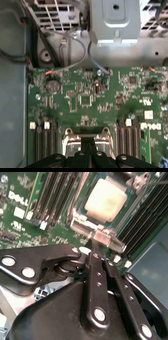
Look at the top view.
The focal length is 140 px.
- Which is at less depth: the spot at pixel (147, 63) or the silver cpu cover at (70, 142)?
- The silver cpu cover at (70, 142).
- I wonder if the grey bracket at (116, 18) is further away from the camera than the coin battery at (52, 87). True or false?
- False.
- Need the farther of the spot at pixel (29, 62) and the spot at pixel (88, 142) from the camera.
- The spot at pixel (29, 62).
